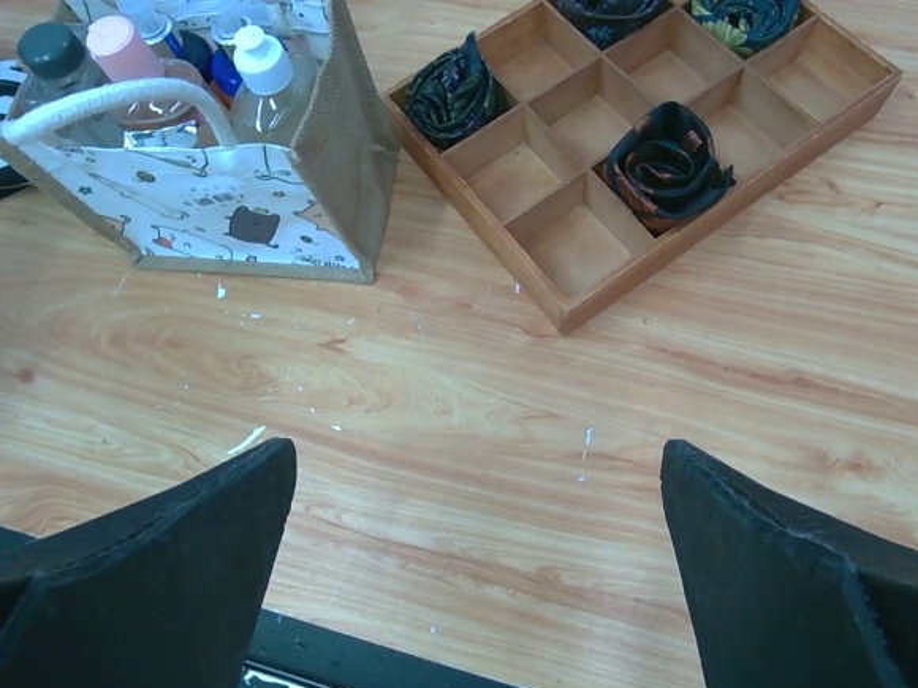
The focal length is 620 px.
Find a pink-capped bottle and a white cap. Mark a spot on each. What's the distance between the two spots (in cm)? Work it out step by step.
Pink-capped bottle: pixel (166, 125), depth: about 38.4 cm
White cap: pixel (261, 62), depth: about 36.5 cm
Difference across the image: about 7.4 cm
Depth difference = 38.4 - 36.5 = 1.9 cm
Straight-line distance = sqrt(difference across the image^2 + depth difference^2) = sqrt(7.4^2 + 1.9^2) = 7.6 cm
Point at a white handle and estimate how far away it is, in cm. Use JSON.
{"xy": [57, 114], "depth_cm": 28.5}
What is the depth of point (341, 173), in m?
0.440
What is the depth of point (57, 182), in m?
0.437
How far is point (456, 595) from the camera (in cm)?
42.6
